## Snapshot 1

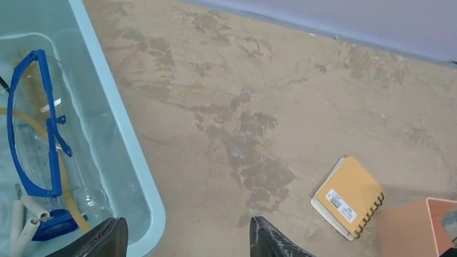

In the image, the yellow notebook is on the right.
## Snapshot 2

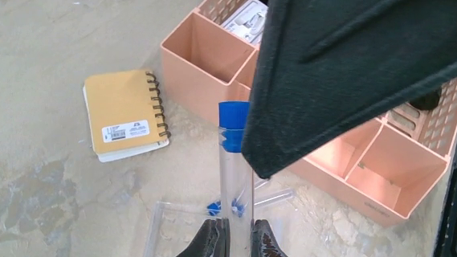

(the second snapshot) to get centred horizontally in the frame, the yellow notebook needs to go right.
